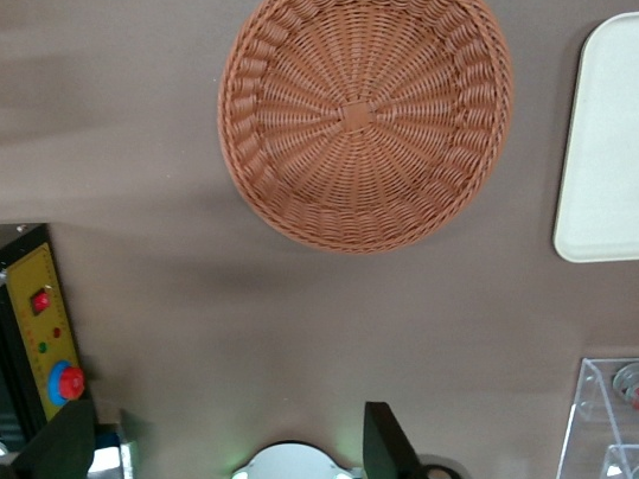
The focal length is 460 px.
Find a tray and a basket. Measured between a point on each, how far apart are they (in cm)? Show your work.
Tray: at (607, 148), depth ≈ 50.7 cm
Basket: at (365, 108), depth ≈ 50.2 cm
Offset in the image plane ≈ 27.3 cm
Depth offset = 50.7 - 50.2 = 0.5 cm
Total distance = √(offset in the image plane² + depth offset²) = √(27.3² + 0.5²) = 27.3 cm
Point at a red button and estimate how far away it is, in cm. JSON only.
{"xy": [42, 301], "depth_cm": 57.1}
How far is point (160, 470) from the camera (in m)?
0.749
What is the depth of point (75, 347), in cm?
66.6
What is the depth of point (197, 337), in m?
0.644
